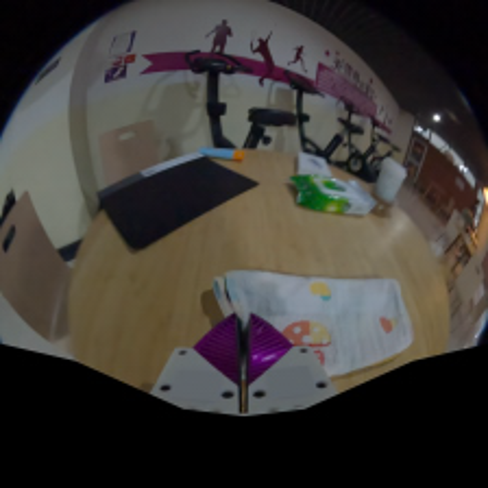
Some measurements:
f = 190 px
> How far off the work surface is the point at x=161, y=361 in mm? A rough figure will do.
Roughly 0 mm
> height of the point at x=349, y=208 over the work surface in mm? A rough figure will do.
Roughly 20 mm
